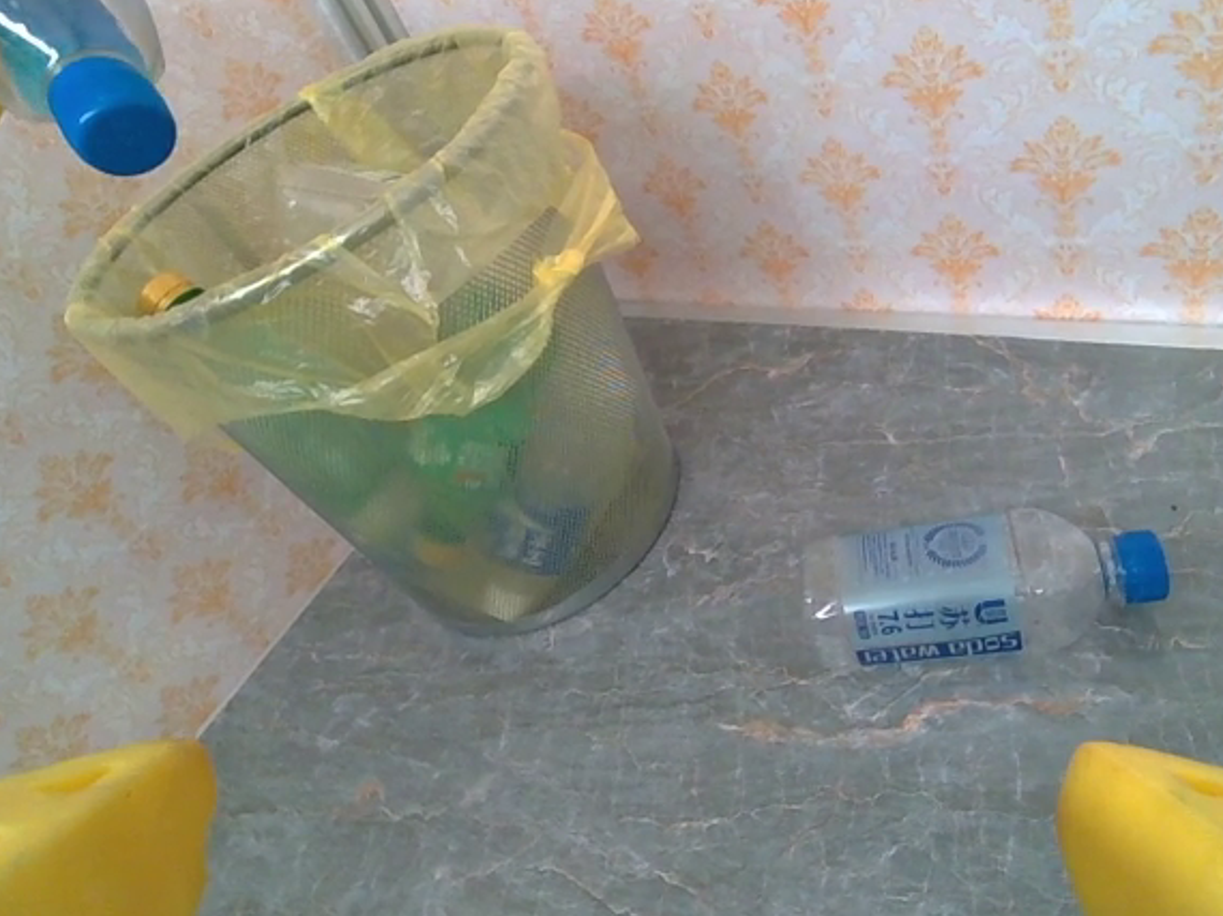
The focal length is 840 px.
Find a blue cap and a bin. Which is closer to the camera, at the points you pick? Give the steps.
Blue cap: at (110, 110), depth ≈ 25.2 cm
Bin: at (402, 333), depth ≈ 35.4 cm
Depths: 25.2 < 35.4
Closer to the camera: blue cap
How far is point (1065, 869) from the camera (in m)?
0.336
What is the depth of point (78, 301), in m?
0.399
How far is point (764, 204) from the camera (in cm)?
63.1
